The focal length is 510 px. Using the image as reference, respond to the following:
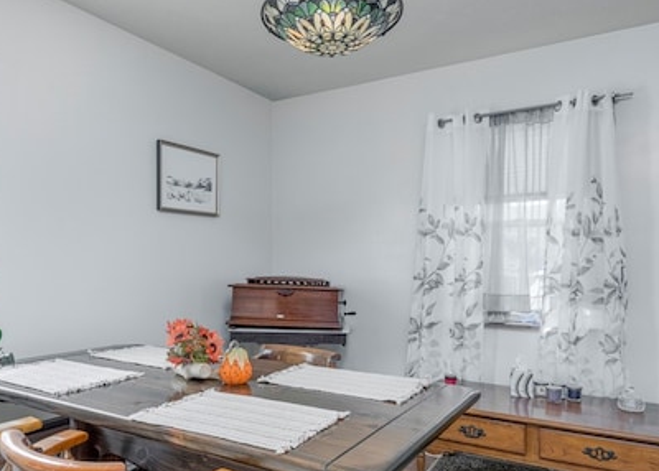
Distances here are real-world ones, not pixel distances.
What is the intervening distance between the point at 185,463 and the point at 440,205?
7.76 ft

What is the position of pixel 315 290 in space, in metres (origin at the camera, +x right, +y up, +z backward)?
(-0.10, -0.37, -3.40)

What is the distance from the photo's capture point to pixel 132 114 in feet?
10.3

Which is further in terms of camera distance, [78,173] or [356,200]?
[356,200]

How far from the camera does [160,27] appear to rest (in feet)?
10.1

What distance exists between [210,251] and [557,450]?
2.53 meters

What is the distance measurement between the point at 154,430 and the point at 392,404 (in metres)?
0.79

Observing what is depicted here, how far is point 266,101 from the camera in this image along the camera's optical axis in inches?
171

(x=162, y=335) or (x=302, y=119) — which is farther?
(x=302, y=119)

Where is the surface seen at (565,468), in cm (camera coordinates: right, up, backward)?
(117, -115, -248)

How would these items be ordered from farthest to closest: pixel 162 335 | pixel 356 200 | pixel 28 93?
pixel 356 200, pixel 162 335, pixel 28 93

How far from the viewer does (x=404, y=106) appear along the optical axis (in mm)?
3805

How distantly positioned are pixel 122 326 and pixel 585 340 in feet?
8.99

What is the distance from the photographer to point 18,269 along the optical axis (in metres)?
2.48

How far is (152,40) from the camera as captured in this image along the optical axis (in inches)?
128

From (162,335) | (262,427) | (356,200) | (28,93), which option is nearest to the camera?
(262,427)

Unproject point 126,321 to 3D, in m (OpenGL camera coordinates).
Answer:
(-1.23, -0.53, -3.04)

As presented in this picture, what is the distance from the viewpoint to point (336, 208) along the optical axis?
13.3ft

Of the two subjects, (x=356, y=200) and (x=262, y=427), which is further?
(x=356, y=200)

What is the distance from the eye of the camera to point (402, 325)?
146 inches

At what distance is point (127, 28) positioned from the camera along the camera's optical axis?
309 centimetres

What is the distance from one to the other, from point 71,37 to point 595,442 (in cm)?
339

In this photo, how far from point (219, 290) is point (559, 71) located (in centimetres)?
269
